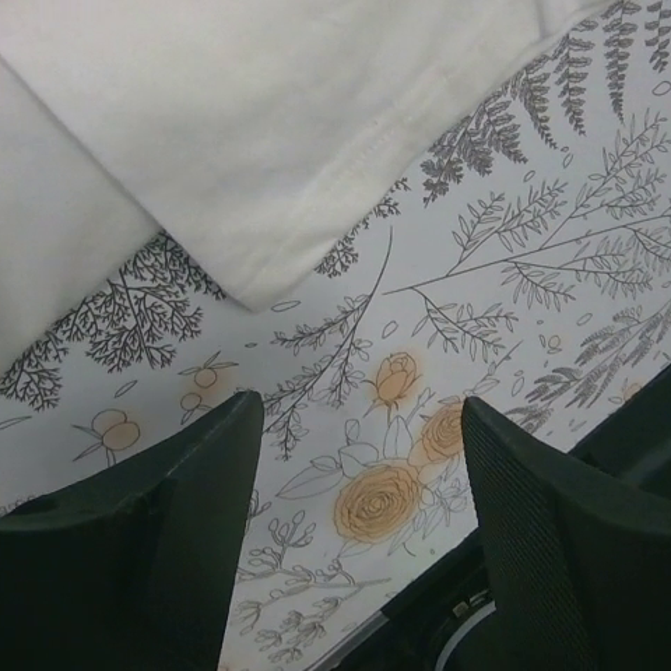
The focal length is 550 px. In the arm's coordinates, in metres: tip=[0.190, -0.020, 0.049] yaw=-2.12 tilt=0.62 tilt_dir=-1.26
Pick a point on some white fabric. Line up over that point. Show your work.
White fabric: at (30, 224)
Going straight down, the gripper lands at: (310, 352)
Gap right in the image ≈ -0.070 m
Gap up in the image ≈ 0.051 m
Image right, in the arm's axes = (cos(yaw), sin(yaw)) = (cos(-2.12), sin(-2.12)) = (-0.522, -0.853)
Image up, in the arm's axes = (-sin(yaw), cos(yaw)) = (0.853, -0.522)
Move = gap right × image right + gap up × image up = -0.070 × (-0.522, -0.853) + 0.051 × (0.853, -0.522) = (0.080, 0.033) m
Goal = tip + move = (0.190, -0.020) + (0.080, 0.033) = (0.270, 0.013) m
Distance to move = √(0.080² + 0.033²) = 0.087 m
Lined up to begin with (within 0.02 m)? 0.087 ≥ 0.02, so no
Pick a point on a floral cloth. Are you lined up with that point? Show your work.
Floral cloth: at (622, 192)
Going straight down, the gripper lands at: (310, 352)
Gap right in the image ≈ 0.127 m
Gap up in the image ≈ 0.045 m
Image right, in the arm's axes = (cos(yaw), sin(yaw)) = (cos(-2.12), sin(-2.12)) = (-0.522, -0.853)
Image up, in the arm's axes = (-sin(yaw), cos(yaw)) = (0.853, -0.522)
Move = gap right × image right + gap up × image up = 0.127 × (-0.522, -0.853) + 0.045 × (0.853, -0.522) = (-0.028, -0.132) m
Goal = tip + move = (0.190, -0.020) + (-0.028, -0.132) = (0.162, -0.152) m
Distance to move = √((-0.028)² + (-0.132)²) = 0.135 m
Lined up (within 0.02 m)? 0.135 ≥ 0.02, so no
